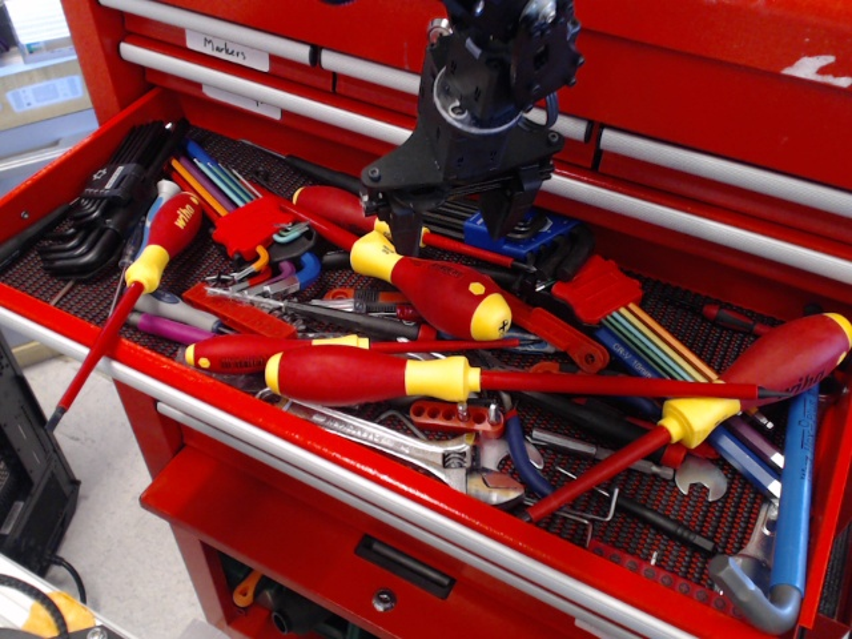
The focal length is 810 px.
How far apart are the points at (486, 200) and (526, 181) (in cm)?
5.0
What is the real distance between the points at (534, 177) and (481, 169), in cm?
3.7
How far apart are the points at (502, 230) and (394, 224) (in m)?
0.074
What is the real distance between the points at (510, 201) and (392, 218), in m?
0.066
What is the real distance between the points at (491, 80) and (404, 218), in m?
0.095
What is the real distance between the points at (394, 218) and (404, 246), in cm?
3.1
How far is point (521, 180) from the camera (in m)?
0.405
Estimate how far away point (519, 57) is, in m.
0.294
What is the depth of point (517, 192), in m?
0.403
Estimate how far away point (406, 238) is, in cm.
41.0
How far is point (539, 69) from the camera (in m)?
0.310
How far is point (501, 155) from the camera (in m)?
0.373
